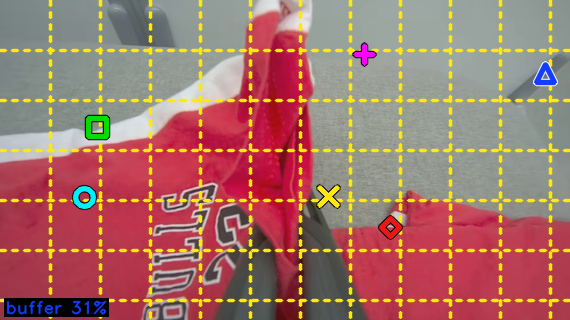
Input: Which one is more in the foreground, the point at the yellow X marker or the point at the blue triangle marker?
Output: the point at the yellow X marker
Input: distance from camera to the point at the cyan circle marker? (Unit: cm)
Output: 13.3 centimeters
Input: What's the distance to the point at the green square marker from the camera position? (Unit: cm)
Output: 18.3 centimeters
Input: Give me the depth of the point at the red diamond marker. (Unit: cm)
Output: 16.3 centimeters
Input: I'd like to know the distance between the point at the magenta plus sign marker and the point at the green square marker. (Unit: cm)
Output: 56.1 centimeters
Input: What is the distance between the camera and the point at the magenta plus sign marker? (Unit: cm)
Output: 58.3 centimeters
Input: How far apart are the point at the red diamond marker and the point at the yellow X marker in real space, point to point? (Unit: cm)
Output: 4.5 centimeters
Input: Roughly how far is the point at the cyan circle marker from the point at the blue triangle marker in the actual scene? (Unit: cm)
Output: 97.4 centimeters
